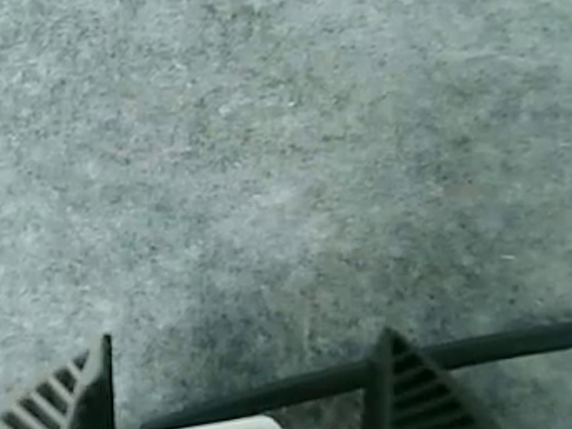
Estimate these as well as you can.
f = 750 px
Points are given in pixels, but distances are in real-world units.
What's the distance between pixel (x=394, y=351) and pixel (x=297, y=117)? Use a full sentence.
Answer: Going straight from pixel (x=394, y=351) to pixel (x=297, y=117) covers 93mm.
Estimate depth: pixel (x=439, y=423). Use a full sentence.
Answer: The photo places pixel (x=439, y=423) at a depth of 104mm.
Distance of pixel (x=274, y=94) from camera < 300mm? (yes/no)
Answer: yes
